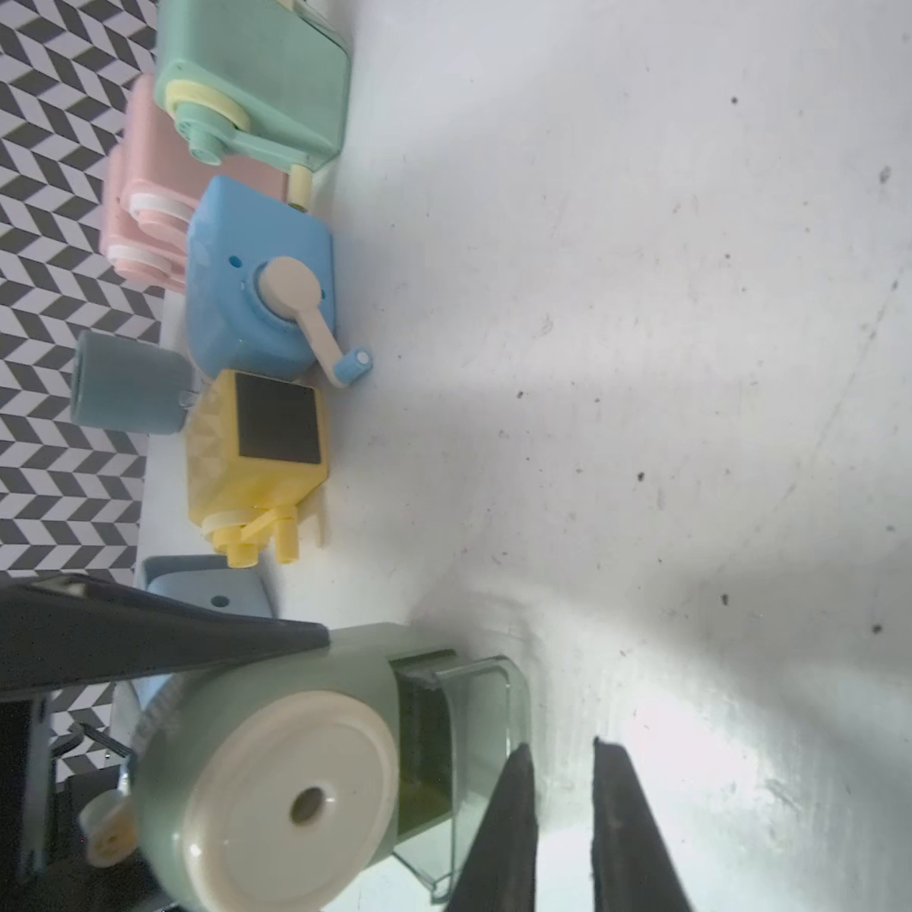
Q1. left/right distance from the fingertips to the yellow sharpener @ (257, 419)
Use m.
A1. left by 0.124 m

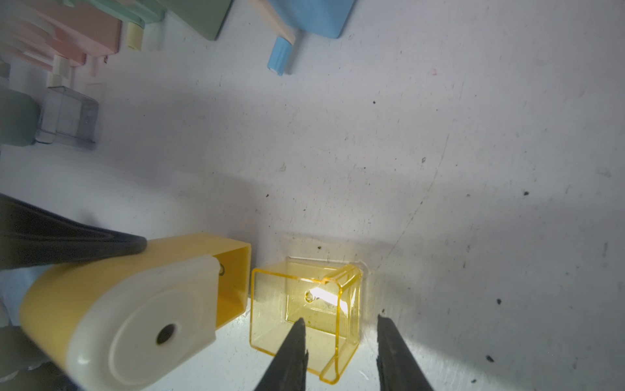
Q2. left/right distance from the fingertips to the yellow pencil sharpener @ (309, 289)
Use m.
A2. left by 0.013 m

